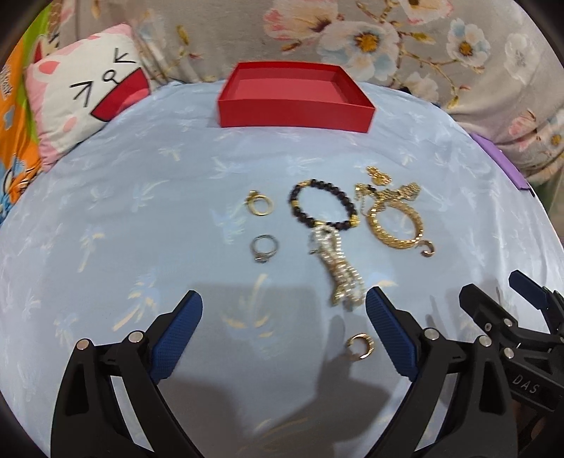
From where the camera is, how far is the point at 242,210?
0.619 feet

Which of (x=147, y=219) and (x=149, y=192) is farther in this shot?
(x=149, y=192)

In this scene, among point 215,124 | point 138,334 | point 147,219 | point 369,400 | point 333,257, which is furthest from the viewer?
point 215,124

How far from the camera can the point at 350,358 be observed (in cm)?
11.4

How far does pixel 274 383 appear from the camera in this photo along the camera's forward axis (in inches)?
4.10

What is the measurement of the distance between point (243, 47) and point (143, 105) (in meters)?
0.293

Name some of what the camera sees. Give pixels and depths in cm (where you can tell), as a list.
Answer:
- gold chain bracelet [395,220]
- black bead bracelet [323,204]
- silver ring [265,247]
- pearl strand [337,270]
- red open box [295,100]: 26.7 cm
- gold ring [260,205]

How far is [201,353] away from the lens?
0.112m

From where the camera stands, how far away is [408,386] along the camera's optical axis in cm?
9.7

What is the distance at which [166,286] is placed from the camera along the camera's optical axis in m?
0.138

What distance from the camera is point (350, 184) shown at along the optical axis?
22.1 cm

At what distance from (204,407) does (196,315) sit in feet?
0.202

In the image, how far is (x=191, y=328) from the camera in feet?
0.309

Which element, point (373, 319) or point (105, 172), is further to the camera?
point (105, 172)

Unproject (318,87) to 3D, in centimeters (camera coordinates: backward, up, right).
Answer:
(-40.6, 31.7, 8.0)

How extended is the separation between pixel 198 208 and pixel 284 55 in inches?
19.91

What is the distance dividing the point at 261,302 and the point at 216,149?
0.203 m

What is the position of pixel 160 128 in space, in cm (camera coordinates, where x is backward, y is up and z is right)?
(-30.6, 17.5, -21.3)
